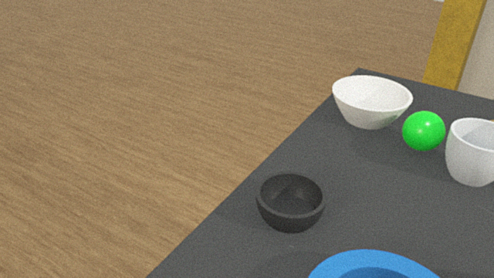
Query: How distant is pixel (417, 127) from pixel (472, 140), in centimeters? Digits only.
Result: 6
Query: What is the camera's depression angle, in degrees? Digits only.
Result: 34
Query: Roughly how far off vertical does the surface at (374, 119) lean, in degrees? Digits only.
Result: 28
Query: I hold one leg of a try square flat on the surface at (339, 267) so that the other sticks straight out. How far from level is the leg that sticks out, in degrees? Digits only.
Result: 90
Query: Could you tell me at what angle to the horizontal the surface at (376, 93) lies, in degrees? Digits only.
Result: 61
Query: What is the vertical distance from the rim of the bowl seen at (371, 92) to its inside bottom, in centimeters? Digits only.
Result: 3
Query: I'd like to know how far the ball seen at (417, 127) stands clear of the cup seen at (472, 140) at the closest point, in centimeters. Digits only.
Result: 1
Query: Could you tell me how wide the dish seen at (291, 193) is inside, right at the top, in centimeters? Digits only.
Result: 5
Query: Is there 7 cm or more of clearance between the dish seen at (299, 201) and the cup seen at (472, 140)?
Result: Yes.
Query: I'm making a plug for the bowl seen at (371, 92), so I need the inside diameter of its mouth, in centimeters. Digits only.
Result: 9
